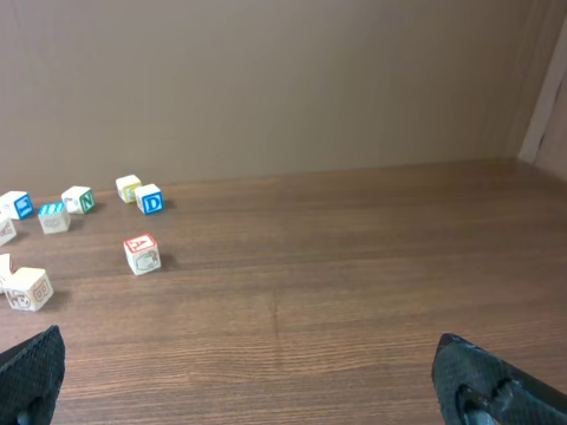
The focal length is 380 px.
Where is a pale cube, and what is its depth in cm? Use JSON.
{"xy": [28, 289], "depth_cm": 36.8}
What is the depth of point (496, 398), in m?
0.071
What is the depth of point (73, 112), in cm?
56.6
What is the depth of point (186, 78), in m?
0.557
